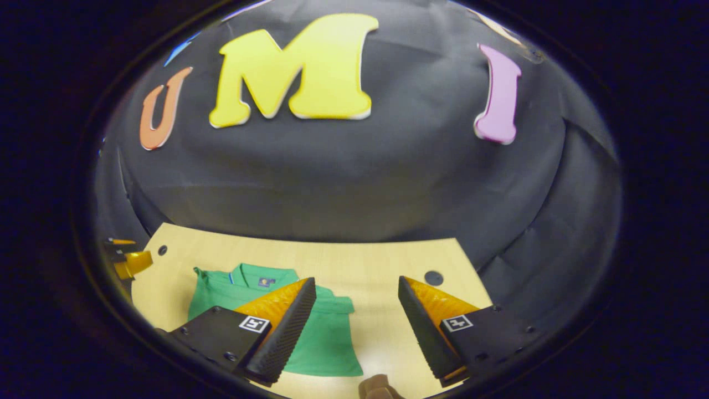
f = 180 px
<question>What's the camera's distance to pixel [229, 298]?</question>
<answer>Around 26.2 centimeters.</answer>
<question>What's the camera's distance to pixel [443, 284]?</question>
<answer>Around 36.2 centimeters.</answer>
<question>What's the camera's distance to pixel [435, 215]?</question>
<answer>Around 44.0 centimeters.</answer>
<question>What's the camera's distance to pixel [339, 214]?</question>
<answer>Around 41.7 centimeters.</answer>
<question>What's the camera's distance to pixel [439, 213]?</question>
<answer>Around 43.5 centimeters.</answer>
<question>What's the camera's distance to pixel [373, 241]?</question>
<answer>Around 49.0 centimeters.</answer>
